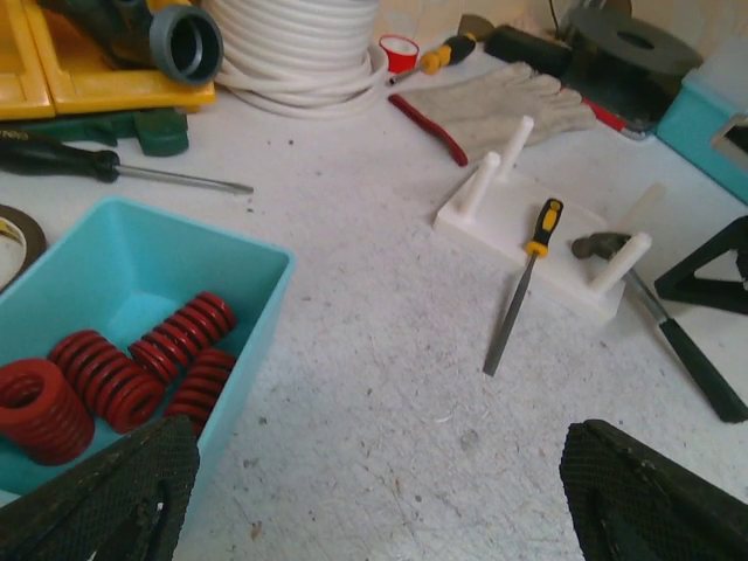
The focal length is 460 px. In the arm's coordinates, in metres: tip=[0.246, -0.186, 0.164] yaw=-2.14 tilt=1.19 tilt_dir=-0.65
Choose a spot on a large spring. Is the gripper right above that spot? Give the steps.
Large spring: at (40, 409)
Going straight down, the gripper lands: below the image
Gap right in the image ≈ -0.122 m
Gap up in the image ≈ 0.046 m
Image right, in the arm's axes = (cos(yaw), sin(yaw)) = (cos(-2.14), sin(-2.14)) = (-0.539, -0.842)
Image up, in the arm's axes = (-sin(yaw), cos(yaw)) = (0.842, -0.539)
Move = gap right × image right + gap up × image up = -0.122 × (-0.539, -0.842) + 0.046 × (0.842, -0.539) = (0.104, 0.078) m
Goal = tip + move = (0.246, -0.186) + (0.104, 0.078) = (0.350, -0.108) m
Length of the move = √(0.104² + 0.078²) = 0.130 m
Lined up (within 0.02 m)? 0.130 ≥ 0.02, so no
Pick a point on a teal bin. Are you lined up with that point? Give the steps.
Teal bin: at (174, 240)
Going straight down, the gripper lands: below the image
Gap right in the image ≈ -0.099 m
Gap up in the image ≈ 0.147 m
Image right, in the arm's axes = (cos(yaw), sin(yaw)) = (cos(-2.14), sin(-2.14)) = (-0.539, -0.842)
Image up, in the arm's axes = (-sin(yaw), cos(yaw)) = (0.842, -0.539)
Move = gap right × image right + gap up × image up = -0.099 × (-0.539, -0.842) + 0.147 × (0.842, -0.539) = (0.177, 0.004) m
Goal = tip + move = (0.246, -0.186) + (0.177, 0.004) = (0.423, -0.182) m
Length of the move = √(0.177² + 0.004²) = 0.177 m
Lined up (within 0.02 m)? 0.177 ≥ 0.02, so no
